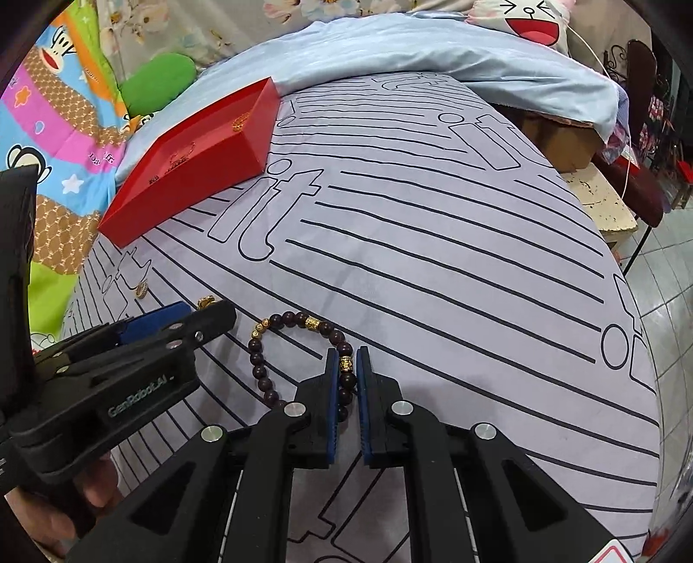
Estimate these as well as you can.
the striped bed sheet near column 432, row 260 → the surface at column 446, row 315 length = 1.3 inches
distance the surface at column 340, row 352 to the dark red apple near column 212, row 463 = not in the image
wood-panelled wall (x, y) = no wood-panelled wall visible
